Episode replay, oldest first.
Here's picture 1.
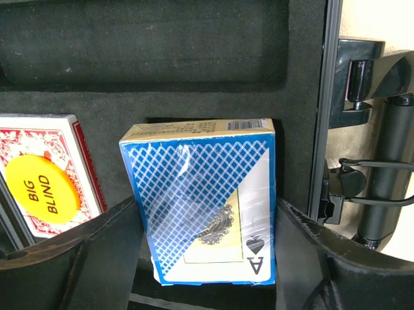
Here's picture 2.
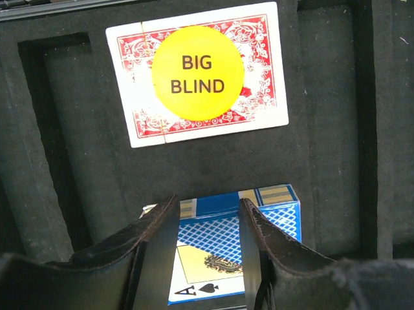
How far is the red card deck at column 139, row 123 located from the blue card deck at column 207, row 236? around 7.6 centimetres
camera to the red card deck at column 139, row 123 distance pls around 15.9 centimetres
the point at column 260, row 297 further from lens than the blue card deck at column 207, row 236 nope
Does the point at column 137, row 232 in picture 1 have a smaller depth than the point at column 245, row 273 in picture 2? nope
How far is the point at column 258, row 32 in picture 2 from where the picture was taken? around 14.6 centimetres
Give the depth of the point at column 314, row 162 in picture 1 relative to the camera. around 12.2 centimetres
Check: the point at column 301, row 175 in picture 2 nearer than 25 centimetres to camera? yep
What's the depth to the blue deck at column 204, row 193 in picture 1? around 12.0 centimetres
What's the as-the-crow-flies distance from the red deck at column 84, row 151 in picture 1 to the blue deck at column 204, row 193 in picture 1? around 7.7 centimetres
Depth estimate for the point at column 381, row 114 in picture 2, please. around 16.0 centimetres
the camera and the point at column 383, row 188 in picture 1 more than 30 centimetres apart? nope
